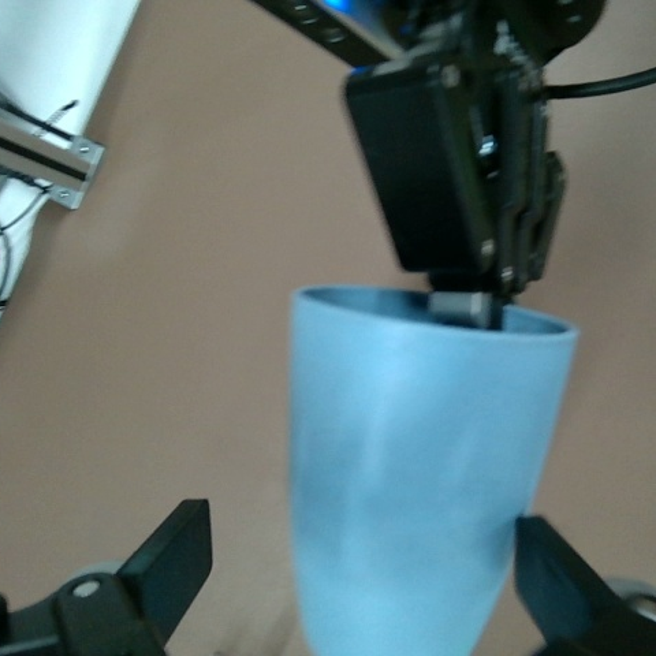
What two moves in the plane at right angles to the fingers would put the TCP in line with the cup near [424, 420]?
right by 17 millimeters, up by 41 millimeters
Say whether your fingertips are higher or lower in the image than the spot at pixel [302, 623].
higher
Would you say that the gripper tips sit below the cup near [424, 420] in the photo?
yes
